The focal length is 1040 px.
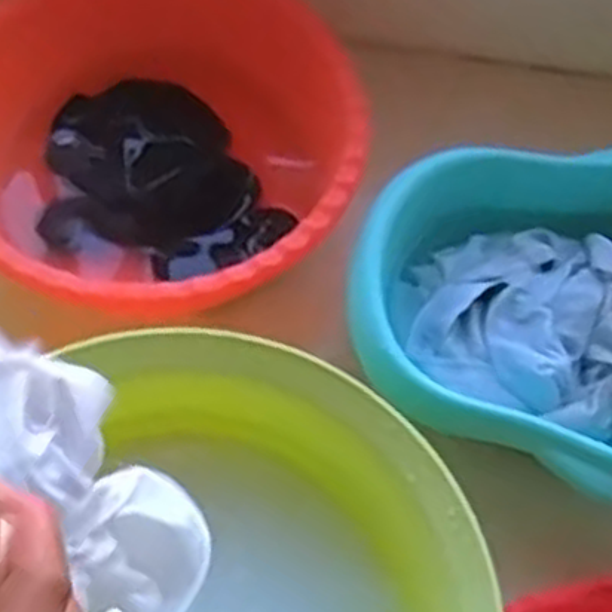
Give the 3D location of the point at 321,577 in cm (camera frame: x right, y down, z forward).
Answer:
(1.0, 16.5, 63.1)

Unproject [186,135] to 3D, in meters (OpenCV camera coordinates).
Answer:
(-0.096, -0.137, 0.845)

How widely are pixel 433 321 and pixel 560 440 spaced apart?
5.01 inches

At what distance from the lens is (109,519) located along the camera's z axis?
0.469 m

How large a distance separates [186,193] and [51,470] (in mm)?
426

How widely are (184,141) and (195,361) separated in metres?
0.249

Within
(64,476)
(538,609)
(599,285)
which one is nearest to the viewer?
(64,476)

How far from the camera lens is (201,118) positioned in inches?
33.69

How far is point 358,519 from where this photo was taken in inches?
24.69

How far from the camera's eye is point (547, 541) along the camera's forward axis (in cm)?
83.2

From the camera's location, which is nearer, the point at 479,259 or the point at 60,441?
the point at 60,441

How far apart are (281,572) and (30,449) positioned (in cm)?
28.4

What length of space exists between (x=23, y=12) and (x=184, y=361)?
0.328 metres

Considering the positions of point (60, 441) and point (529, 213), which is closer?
point (60, 441)

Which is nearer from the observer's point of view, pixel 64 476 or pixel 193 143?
pixel 64 476

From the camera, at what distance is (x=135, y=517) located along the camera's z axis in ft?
1.594

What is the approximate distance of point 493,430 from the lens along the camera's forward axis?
2.200ft

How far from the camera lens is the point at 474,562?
56.8cm

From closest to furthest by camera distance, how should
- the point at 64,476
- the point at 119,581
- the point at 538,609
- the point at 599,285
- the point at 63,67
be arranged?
the point at 64,476, the point at 119,581, the point at 538,609, the point at 599,285, the point at 63,67

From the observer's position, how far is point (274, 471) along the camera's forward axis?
0.651 metres

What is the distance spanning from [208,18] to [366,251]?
283mm

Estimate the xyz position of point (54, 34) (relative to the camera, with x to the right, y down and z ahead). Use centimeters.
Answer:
(-19.5, -20.9, 81.2)

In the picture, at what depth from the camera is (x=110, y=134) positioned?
0.836 metres
